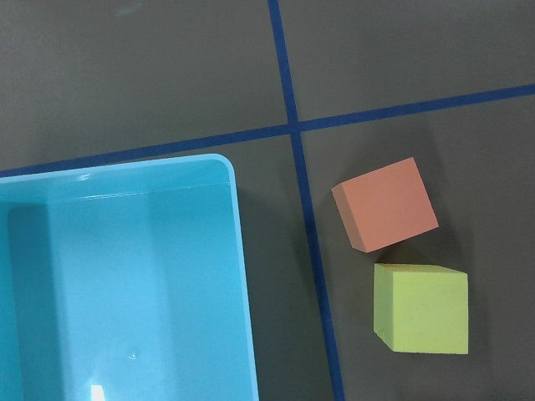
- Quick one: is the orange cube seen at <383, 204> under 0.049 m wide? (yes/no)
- no
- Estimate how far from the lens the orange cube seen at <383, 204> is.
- around 12.4 in
